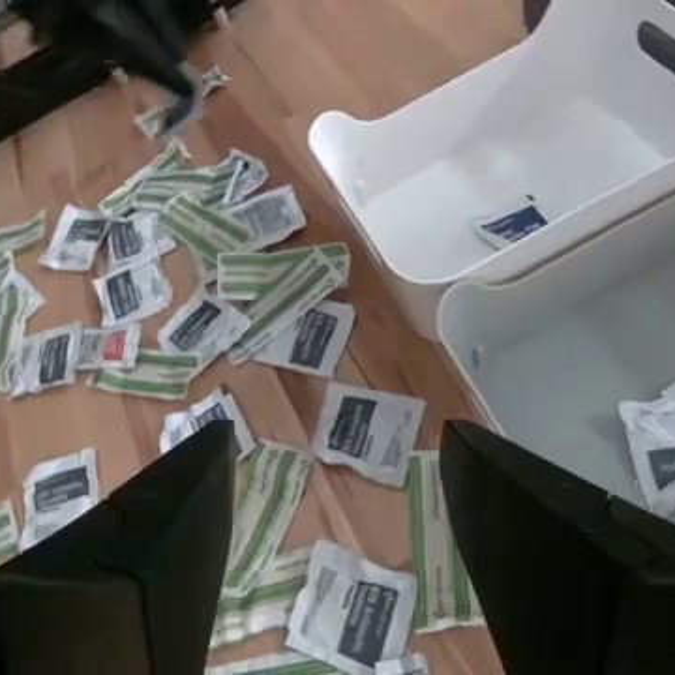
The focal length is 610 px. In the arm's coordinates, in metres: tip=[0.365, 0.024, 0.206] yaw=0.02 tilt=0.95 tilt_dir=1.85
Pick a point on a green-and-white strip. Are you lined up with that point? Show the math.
Green-and-white strip: pixel (447, 599)
Spot straight below the gripper: (468, 597)
Error right in the image ≈ -0.010 m
Error up in the image ≈ 0.000 m
Image right, in the arm's axes = (cos(yaw), sin(yaw)) = (cos(0.02), sin(0.02)) = (1.000, 0.020)
Image up, in the arm's axes = (-sin(yaw), cos(yaw)) = (-0.020, 1.000)
Move = error right × image right + error up × image up = -0.010 × (1.000, 0.020) + 0.000 × (-0.020, 1.000) = (-0.010, 0.000) m
Goal = tip + move = (0.365, 0.024) + (-0.010, 0.000) = (0.355, 0.024) m
Length of the move = √((-0.010)² + 0.000²) = 0.010 m
Lined up (within 0.02 m)? 0.010 < 0.02, so yes
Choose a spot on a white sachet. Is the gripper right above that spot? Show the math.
White sachet: pixel (355, 606)
Spot straight below the gripper: (468, 597)
Error right in the image ≈ -0.053 m
Error up in the image ≈ -0.002 m
Image right, in the arm's axes = (cos(yaw), sin(yaw)) = (cos(0.02), sin(0.02)) = (1.000, 0.020)
Image up, in the arm's axes = (-sin(yaw), cos(yaw)) = (-0.020, 1.000)
Move = error right × image right + error up × image up = -0.053 × (1.000, 0.020) + (-0.002) × (-0.020, 1.000) = (-0.053, -0.003) m
Goal = tip + move = (0.365, 0.024) + (-0.053, -0.003) = (0.312, 0.021) m
Length of the move = √((-0.053)² + (-0.003)²) = 0.053 m
Lined up (within 0.02 m)? 0.053 ≥ 0.02, so no
